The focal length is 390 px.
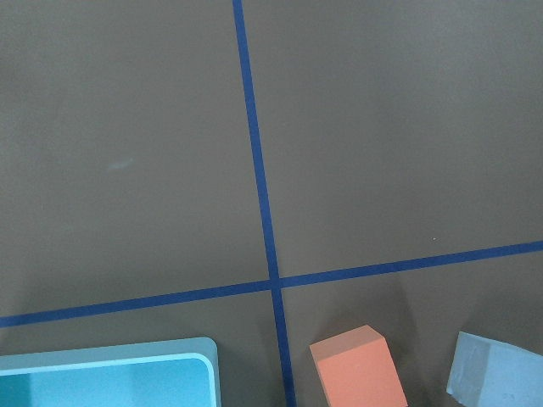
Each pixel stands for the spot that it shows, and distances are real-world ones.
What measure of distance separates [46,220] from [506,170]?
47.9cm

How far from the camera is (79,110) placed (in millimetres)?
408

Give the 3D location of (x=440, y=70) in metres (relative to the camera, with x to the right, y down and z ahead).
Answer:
(0.183, -0.146, 0.426)

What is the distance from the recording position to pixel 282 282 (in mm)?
397

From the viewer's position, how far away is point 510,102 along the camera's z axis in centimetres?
42.5

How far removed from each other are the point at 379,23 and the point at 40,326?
18.53 inches

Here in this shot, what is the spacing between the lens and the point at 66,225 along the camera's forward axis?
0.396m

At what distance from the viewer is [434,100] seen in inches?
16.61

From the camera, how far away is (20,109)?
407 mm

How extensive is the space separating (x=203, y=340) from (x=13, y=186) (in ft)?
0.812

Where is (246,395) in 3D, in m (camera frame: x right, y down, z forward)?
(-0.024, 0.187, 0.385)

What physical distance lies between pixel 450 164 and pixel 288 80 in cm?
19.3

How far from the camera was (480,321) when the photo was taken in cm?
40.1

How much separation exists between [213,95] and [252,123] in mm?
51

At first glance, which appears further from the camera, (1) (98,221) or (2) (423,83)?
(2) (423,83)

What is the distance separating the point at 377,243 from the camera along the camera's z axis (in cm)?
40.5

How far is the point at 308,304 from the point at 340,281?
0.131 feet

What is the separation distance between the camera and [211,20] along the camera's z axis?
0.423 metres

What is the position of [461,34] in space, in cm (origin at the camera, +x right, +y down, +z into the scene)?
(20.8, -18.8, 43.1)
